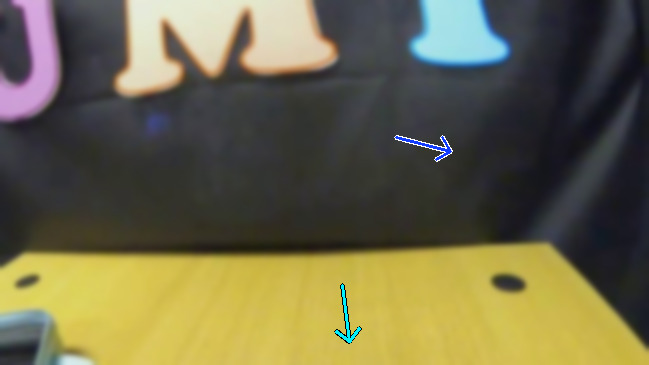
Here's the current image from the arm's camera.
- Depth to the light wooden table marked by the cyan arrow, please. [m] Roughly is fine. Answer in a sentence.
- The light wooden table marked by the cyan arrow lies at roughly 0.45 m from the camera.
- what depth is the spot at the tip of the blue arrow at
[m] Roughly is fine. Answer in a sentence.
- The distance between the lens and the spot at the tip of the blue arrow is 0.68 m.
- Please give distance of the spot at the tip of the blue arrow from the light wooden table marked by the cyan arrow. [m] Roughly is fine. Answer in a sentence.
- The straight-line distance between the spot at the tip of the blue arrow and the light wooden table marked by the cyan arrow is 0.40 m.
